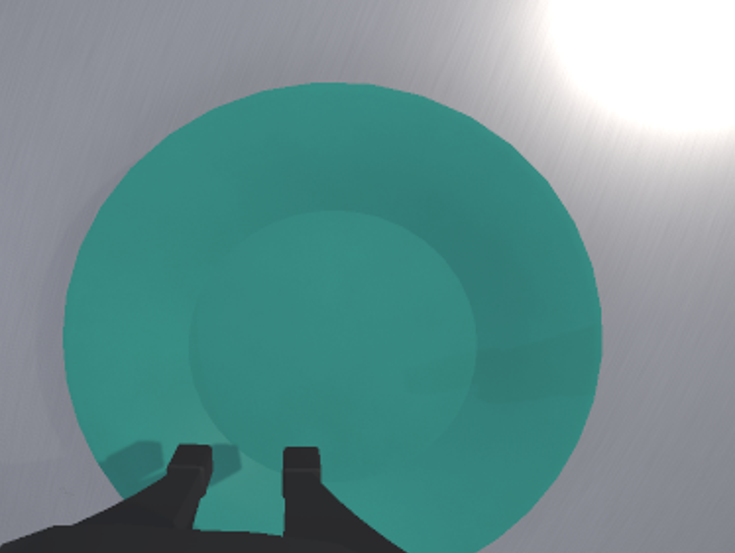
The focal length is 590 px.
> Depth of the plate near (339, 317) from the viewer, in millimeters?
Roughly 171 millimeters
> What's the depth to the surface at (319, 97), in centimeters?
Roughly 14.2 centimeters
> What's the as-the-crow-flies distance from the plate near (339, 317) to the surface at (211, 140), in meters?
Roughly 0.063 meters
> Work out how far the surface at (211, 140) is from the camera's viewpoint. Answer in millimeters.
Roughly 144 millimeters
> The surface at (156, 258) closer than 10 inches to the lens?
Yes
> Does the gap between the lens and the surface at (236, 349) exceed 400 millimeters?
No
